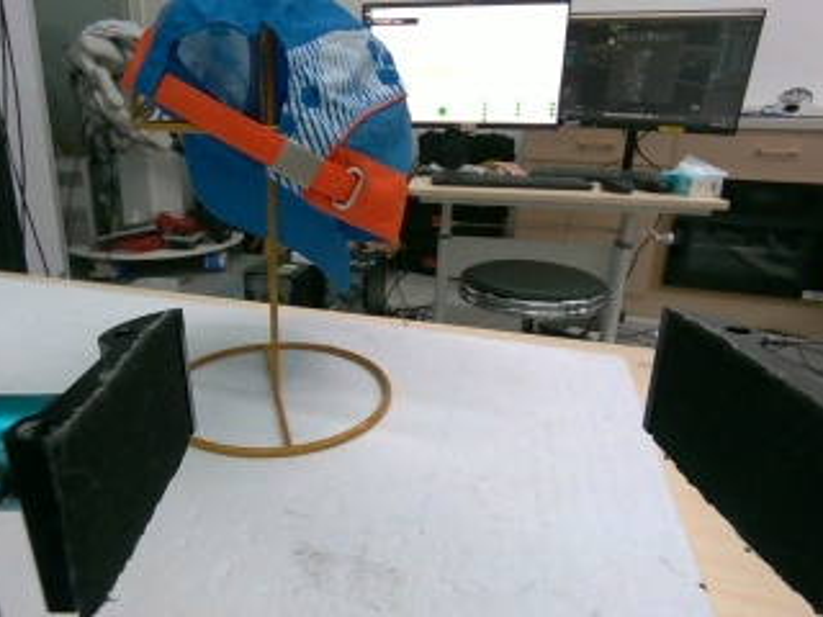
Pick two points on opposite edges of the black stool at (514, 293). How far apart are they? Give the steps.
Real size ≈ 30.0 cm
Edge pixels: (458, 289), (604, 302)
Apparent size = √((604 - 458)² + (302 - 289)²) = 147 px
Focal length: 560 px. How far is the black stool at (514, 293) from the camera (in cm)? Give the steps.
Distance = focal length · real size / apparent size = 560 · 30.0 / 147 = 114.3 cm
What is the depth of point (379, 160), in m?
0.282
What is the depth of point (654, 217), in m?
2.353
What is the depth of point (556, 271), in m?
1.299
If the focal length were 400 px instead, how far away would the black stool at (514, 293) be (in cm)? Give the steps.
Distance = focal length · real size / apparent size = 400 · 30.0 / 147 = 81.6 cm
